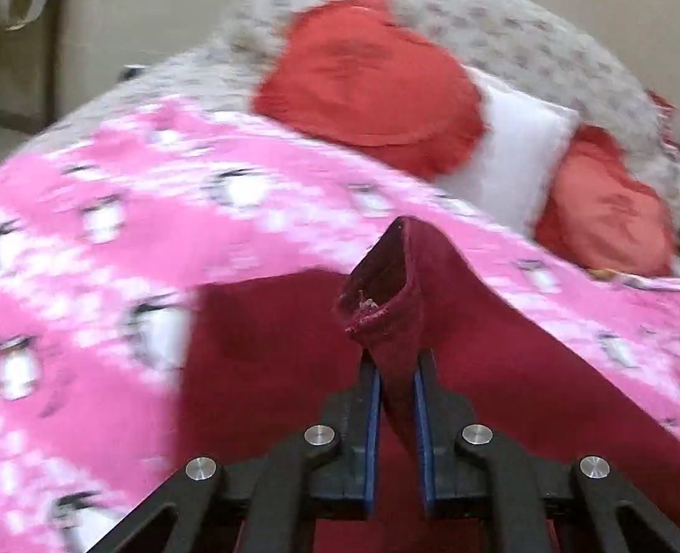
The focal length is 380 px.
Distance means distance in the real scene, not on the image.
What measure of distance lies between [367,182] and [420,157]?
0.799ft

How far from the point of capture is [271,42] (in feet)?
2.268

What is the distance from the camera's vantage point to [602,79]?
25.64 inches

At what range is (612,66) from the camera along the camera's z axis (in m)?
0.646

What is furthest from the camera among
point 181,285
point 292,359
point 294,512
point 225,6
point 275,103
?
point 225,6

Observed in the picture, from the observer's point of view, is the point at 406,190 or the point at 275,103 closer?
the point at 406,190

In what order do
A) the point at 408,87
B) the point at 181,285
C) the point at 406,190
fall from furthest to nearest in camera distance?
the point at 408,87 > the point at 406,190 > the point at 181,285

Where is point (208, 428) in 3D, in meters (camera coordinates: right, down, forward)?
(-0.070, 0.078, 0.180)

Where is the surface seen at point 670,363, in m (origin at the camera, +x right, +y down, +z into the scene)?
(0.475, 0.133, 0.391)

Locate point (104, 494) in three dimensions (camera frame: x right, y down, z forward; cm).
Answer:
(-14.4, 12.5, 16.7)

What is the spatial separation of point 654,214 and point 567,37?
1.528ft

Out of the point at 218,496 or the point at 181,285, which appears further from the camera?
the point at 181,285

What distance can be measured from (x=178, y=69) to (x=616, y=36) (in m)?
1.191

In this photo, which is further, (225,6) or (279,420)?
(225,6)

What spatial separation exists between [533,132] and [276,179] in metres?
0.573

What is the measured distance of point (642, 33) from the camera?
0.704 metres

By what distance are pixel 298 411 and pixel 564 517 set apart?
0.154 meters

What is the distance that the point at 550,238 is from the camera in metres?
0.734

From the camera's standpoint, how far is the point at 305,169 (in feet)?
1.114

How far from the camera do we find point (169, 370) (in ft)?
0.735

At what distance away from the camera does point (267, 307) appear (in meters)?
0.220

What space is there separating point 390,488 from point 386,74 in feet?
1.930

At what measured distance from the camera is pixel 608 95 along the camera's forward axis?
2.176ft
